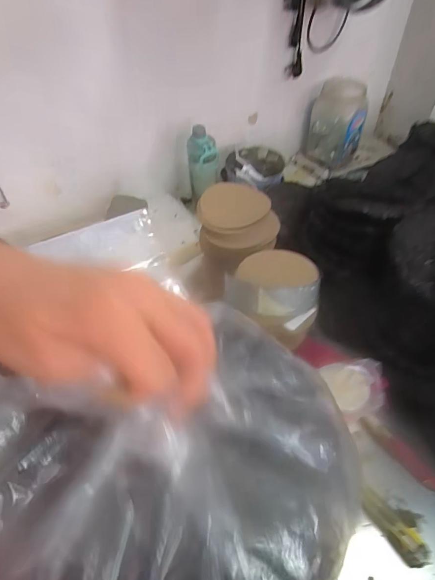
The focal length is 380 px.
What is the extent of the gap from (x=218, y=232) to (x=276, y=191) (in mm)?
303

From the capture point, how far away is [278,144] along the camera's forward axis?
3.765 ft

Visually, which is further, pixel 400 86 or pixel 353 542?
pixel 400 86

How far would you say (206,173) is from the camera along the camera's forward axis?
989 millimetres

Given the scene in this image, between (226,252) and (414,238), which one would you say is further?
(226,252)

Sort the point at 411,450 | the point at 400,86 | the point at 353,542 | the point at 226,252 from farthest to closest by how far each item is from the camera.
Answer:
the point at 400,86 > the point at 226,252 > the point at 411,450 > the point at 353,542

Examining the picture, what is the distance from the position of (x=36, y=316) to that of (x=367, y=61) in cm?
116.1

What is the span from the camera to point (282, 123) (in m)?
1.109

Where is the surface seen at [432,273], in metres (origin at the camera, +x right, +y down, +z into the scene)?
(0.345, -0.019, 0.604)

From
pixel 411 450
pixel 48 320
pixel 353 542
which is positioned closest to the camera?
pixel 48 320

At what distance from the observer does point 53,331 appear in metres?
0.162

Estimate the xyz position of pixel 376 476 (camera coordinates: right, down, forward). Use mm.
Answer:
(271, 322, 589)

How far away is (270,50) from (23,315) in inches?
39.38

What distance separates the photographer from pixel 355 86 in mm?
1041

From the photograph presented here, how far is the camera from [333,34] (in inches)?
39.23

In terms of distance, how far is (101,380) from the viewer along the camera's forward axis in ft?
0.566

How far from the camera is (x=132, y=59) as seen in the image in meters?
0.900

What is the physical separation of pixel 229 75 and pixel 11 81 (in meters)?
0.452

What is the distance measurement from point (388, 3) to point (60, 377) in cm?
110.8

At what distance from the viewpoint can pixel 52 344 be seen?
0.540ft

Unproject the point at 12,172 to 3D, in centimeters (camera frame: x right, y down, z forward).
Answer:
(-43.9, -23.7, 89.1)

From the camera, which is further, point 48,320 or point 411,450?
point 411,450

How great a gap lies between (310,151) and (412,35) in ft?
1.237
